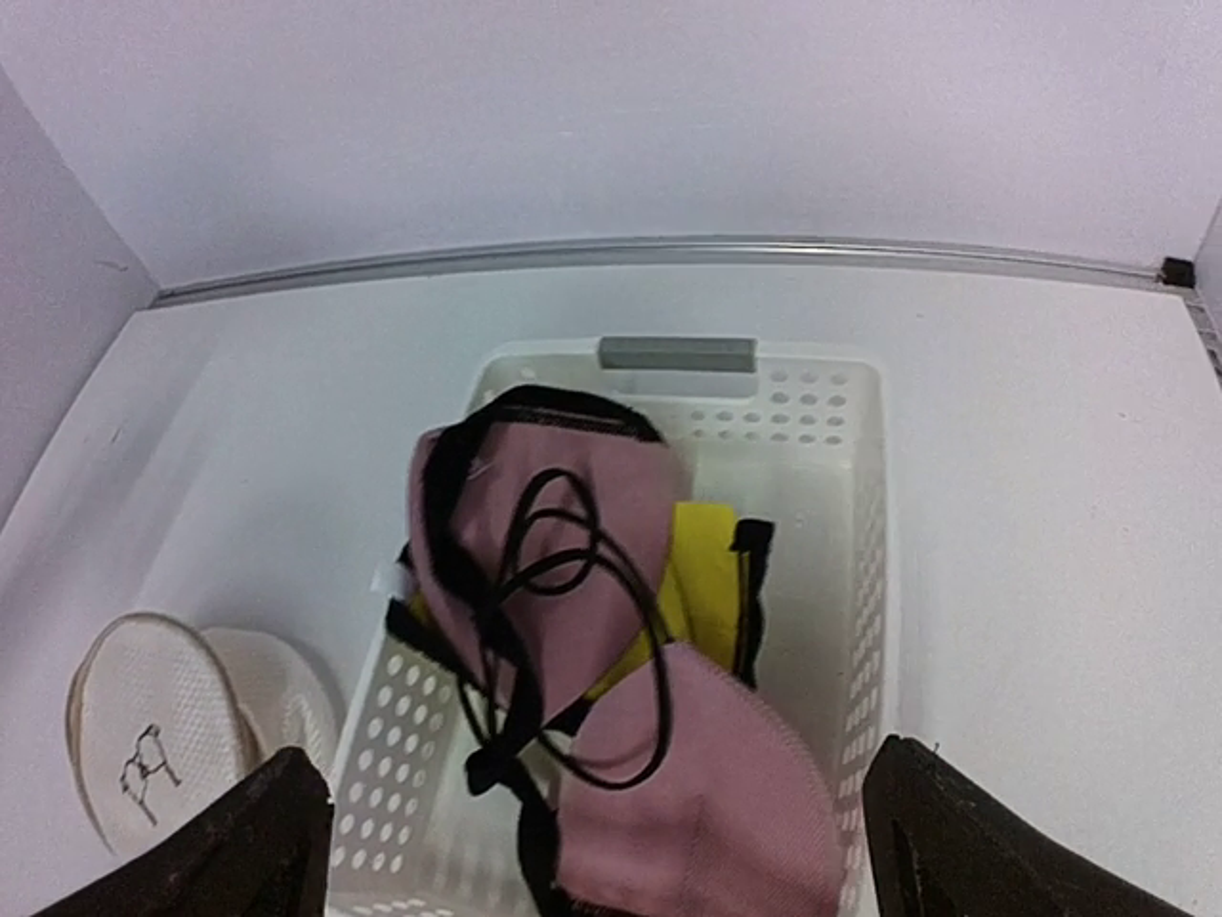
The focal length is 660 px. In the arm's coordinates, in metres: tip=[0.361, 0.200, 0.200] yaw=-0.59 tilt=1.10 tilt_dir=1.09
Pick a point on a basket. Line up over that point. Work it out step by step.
Basket: pixel (774, 425)
Going straight down, the gripper lands at: (697, 838)
Offset right in the image ≈ 0.057 m
Offset up in the image ≈ 0.199 m
Image right, in the arm's axes = (cos(yaw), sin(yaw)) = (cos(-0.59), sin(-0.59)) = (0.831, -0.556)
Image up, in the arm's axes = (-sin(yaw), cos(yaw)) = (0.556, 0.831)
Move = offset right * image right + offset up * image up = 0.057 * (0.831, -0.556) + 0.199 * (0.556, 0.831) = (0.158, 0.134) m
Goal = tip + move = (0.361, 0.200) + (0.158, 0.134) = (0.519, 0.334) m
Length of the move = sqrt(0.158^2 + 0.134^2) = 0.207 m
Already lined up (within 0.02 m)? 0.207 >= 0.02, so no
